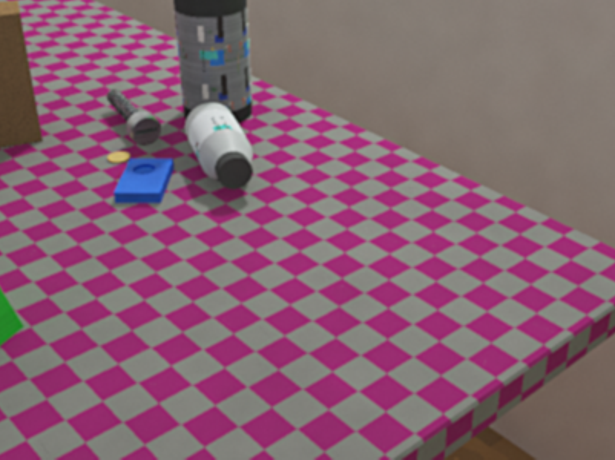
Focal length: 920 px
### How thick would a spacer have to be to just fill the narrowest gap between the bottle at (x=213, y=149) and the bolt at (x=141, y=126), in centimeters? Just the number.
3.4

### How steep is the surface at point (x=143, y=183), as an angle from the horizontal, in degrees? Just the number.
1

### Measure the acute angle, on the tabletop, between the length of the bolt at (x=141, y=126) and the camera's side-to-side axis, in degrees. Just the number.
62

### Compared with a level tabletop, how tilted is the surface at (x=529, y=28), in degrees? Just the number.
90

